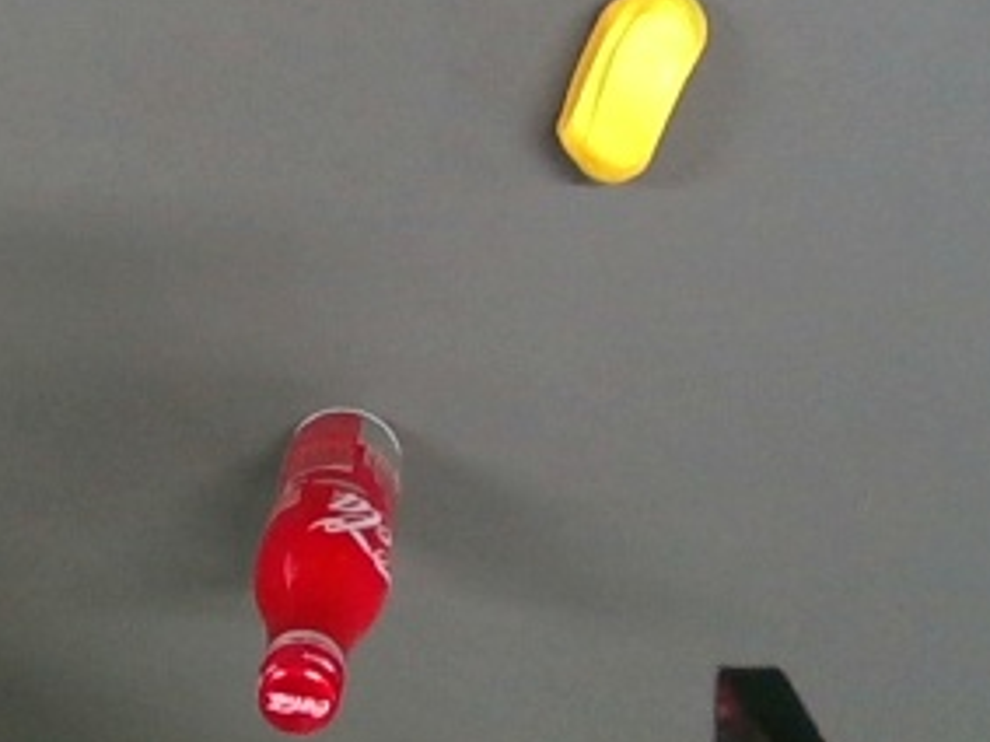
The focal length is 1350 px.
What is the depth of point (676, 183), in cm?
57.9
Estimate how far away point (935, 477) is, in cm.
61.1
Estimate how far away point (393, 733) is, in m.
0.655
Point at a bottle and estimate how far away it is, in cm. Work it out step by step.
Location: (320, 575)
Endpoints: (257, 565), (390, 578)
Size in pixels = √((390 − 257)² + (578 − 565)²) = 134 px
True size ≈ 5.1 cm
Depth = focal length × true size ÷ size in pixels = 1350 × 5.1 ÷ 134 = 51.4 cm
